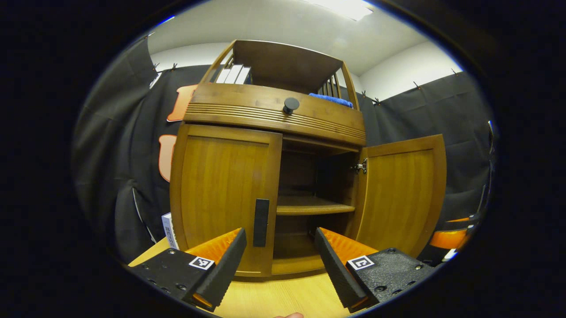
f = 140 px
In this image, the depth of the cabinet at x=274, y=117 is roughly 35.4 cm.
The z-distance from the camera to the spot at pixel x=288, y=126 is 35.7 cm.
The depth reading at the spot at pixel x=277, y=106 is 36.3 cm.
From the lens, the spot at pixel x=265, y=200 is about 30.7 cm away.
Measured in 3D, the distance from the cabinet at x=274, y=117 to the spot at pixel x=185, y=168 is 27.5 cm.
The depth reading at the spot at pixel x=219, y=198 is 31.0 cm.
